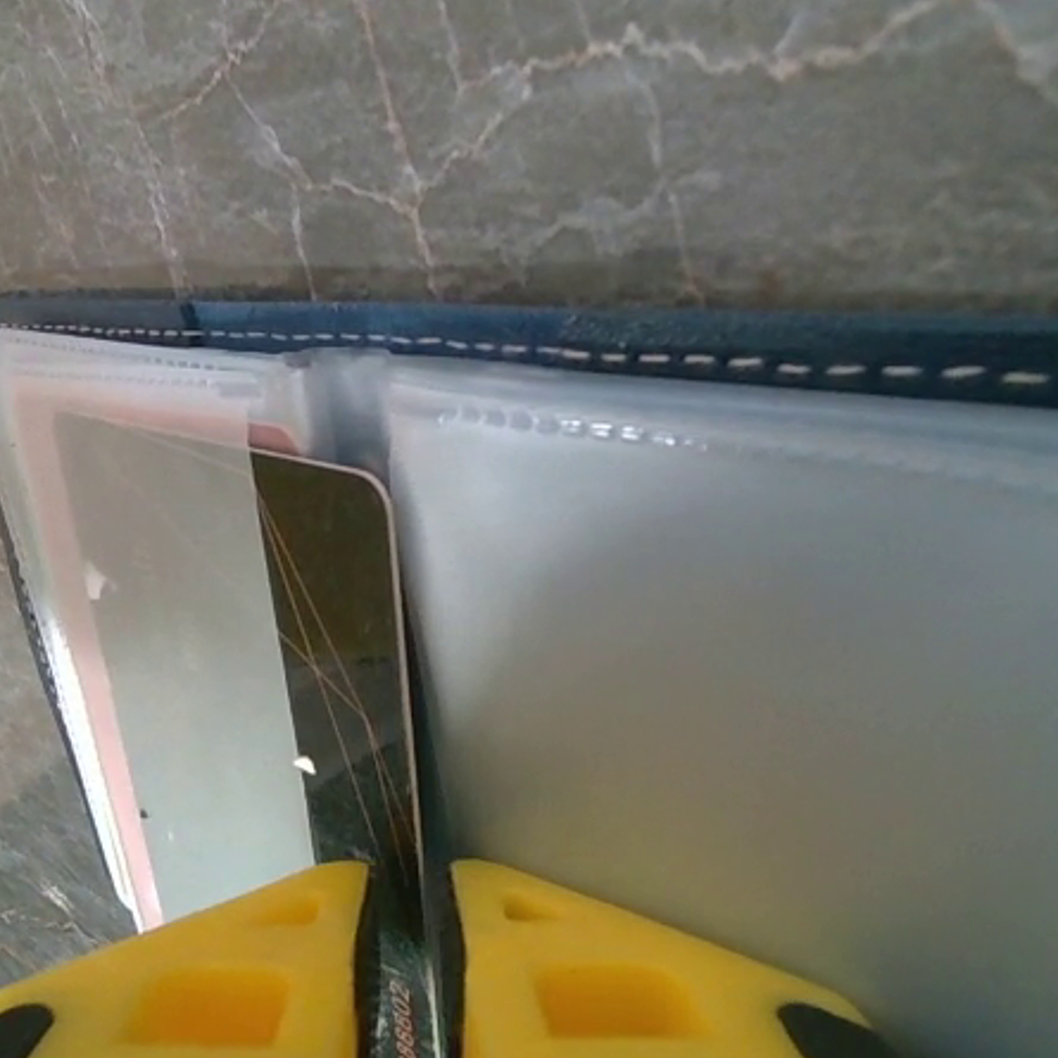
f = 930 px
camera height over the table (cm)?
6.2 centimeters

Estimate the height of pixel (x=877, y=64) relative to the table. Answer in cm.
0.0 centimeters

